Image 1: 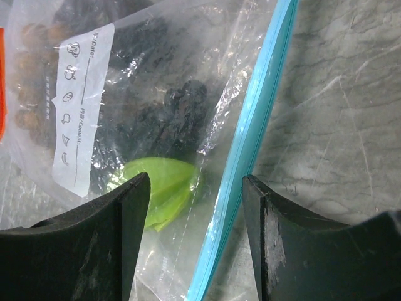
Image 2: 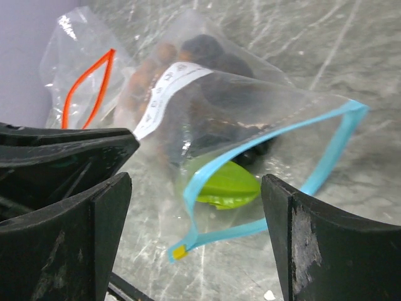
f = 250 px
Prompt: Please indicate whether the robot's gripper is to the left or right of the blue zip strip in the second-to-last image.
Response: Left

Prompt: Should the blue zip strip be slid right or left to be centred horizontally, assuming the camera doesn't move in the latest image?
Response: Left

